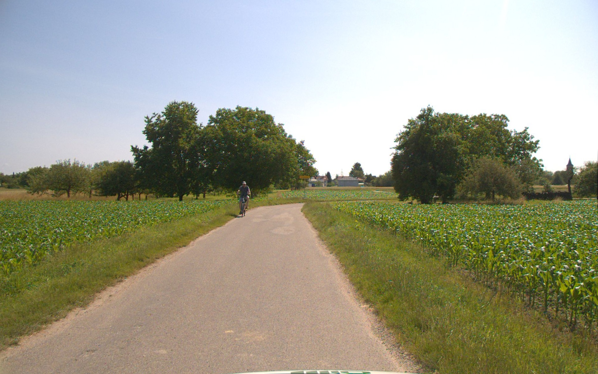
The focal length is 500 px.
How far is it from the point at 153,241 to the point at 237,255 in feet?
7.28

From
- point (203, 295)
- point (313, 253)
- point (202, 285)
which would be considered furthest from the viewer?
point (313, 253)

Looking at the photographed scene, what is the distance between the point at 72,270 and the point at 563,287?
783 cm

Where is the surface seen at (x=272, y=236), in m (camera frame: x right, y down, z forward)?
(-1.00, 1.57, 15.81)

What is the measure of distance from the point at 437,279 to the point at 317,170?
65991 mm

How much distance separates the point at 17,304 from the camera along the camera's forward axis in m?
6.24

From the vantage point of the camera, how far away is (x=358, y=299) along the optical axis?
701cm

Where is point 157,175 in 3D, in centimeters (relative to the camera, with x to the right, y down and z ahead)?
(-1975, -104, 6784)

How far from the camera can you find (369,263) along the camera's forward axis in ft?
29.5

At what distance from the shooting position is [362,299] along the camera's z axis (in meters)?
6.88

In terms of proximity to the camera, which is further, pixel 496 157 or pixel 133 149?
pixel 133 149

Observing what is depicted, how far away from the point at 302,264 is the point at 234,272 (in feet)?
5.32

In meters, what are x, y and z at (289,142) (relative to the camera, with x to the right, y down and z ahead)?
(-2.01, -5.45, 69.23)

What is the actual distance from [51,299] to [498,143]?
69.1 meters

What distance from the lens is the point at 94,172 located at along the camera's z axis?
251 ft

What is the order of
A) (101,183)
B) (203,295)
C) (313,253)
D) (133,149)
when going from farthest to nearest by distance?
(133,149) > (101,183) > (313,253) > (203,295)

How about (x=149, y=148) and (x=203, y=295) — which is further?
(x=149, y=148)

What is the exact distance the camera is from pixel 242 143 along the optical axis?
64.5m

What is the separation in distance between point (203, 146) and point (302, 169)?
14.2m

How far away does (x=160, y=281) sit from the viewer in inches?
334

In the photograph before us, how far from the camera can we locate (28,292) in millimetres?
6936

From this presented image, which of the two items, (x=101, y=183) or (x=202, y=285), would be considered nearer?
(x=202, y=285)

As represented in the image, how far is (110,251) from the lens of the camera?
991 centimetres
